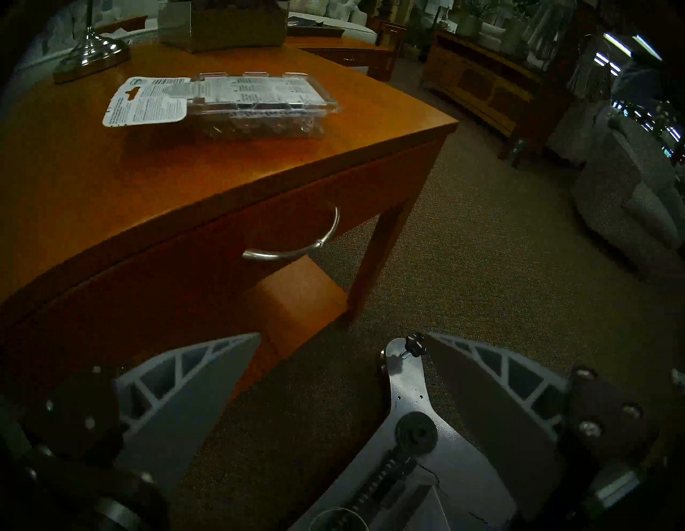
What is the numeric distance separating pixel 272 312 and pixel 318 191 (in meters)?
0.503

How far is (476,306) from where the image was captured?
94.9cm

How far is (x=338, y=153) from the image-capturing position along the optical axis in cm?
20.9

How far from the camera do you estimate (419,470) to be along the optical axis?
49.3 centimetres

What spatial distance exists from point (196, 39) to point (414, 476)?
90.5 cm

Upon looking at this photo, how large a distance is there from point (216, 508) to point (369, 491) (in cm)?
33.8

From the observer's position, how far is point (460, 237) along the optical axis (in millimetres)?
1181

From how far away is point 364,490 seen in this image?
0.444 meters

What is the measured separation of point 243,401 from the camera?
609 millimetres

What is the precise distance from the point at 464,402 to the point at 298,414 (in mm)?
638

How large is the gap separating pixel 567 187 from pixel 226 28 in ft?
8.738

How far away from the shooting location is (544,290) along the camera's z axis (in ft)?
3.559

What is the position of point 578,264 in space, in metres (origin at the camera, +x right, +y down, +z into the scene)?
(1.333, -0.012, 1.279)

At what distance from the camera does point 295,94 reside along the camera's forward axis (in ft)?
0.653

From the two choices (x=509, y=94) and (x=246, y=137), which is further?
(x=509, y=94)

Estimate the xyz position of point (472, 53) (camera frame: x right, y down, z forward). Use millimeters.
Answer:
(1292, -2109, 2172)

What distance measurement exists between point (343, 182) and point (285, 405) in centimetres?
58.9

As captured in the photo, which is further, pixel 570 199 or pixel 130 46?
pixel 570 199

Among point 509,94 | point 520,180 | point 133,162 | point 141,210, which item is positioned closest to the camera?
point 141,210

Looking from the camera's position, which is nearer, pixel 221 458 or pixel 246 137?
pixel 246 137

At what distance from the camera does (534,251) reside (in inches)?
49.32

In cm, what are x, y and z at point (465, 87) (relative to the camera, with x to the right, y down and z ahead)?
(124.4, -180.8, 235.1)

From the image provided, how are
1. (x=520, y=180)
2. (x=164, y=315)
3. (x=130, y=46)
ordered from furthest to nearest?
(x=520, y=180) > (x=130, y=46) > (x=164, y=315)
